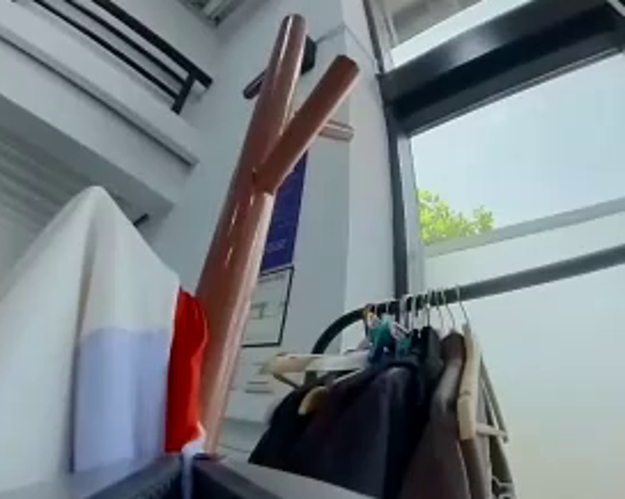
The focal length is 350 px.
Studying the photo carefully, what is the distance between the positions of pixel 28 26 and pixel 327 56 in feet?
4.64

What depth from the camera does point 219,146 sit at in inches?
66.15

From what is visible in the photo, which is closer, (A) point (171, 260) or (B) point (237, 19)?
(A) point (171, 260)

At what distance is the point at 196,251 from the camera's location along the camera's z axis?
4.128 feet

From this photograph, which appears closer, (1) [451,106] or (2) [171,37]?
(1) [451,106]

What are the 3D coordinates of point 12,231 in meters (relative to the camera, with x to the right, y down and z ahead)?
(-2.754, -0.246, 2.453)

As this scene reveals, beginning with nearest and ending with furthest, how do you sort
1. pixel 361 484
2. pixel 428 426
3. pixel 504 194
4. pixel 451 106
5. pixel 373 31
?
1. pixel 361 484
2. pixel 428 426
3. pixel 504 194
4. pixel 451 106
5. pixel 373 31

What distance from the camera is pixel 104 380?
0.10 meters

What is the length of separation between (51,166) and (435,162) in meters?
2.23

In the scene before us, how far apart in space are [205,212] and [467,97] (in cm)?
110.3

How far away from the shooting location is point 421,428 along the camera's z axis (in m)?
0.30

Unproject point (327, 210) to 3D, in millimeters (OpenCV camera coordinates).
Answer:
(40, -100, 921)

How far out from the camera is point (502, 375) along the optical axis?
2.624ft

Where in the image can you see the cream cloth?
(53, 355)

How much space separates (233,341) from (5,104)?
69.64 inches

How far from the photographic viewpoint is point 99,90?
4.697 feet

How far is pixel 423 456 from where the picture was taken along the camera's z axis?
0.899 feet

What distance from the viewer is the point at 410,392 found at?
0.33 m
